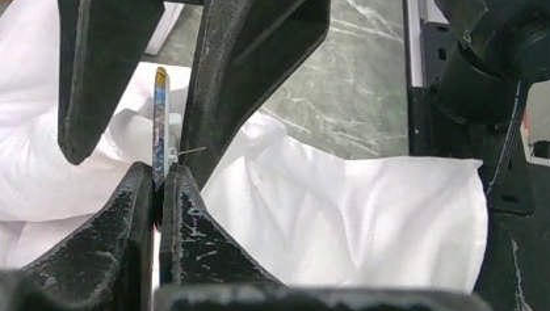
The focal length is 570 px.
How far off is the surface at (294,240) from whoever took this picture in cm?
around 38.0 cm
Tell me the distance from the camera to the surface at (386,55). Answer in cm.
around 53.6 cm
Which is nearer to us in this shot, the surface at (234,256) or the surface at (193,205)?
the surface at (234,256)
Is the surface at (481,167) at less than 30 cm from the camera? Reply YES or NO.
NO
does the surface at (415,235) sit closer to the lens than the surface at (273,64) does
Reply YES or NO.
NO
